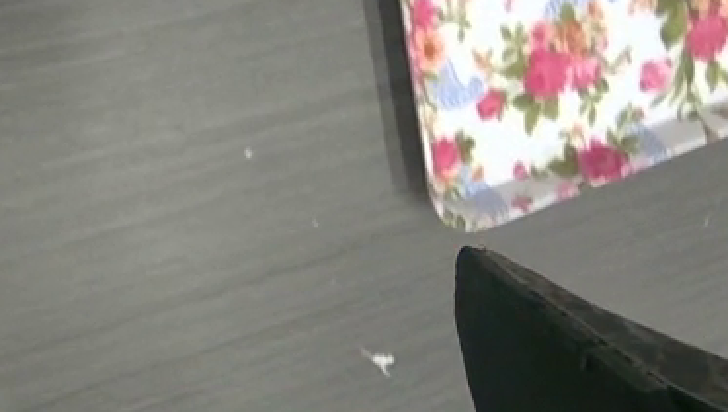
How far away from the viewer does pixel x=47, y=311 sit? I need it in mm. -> The z-distance from the camera to pixel x=47, y=311 is 319 mm.
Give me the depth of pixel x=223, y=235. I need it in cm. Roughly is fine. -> The range from the camera to pixel x=223, y=235 is 34 cm.
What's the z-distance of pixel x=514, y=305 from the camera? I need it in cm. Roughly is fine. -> The camera sees pixel x=514, y=305 at a depth of 12 cm.
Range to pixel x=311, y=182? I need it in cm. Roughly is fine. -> Pixel x=311, y=182 has a depth from the camera of 36 cm.
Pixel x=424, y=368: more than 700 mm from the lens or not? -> no
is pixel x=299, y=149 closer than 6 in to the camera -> no
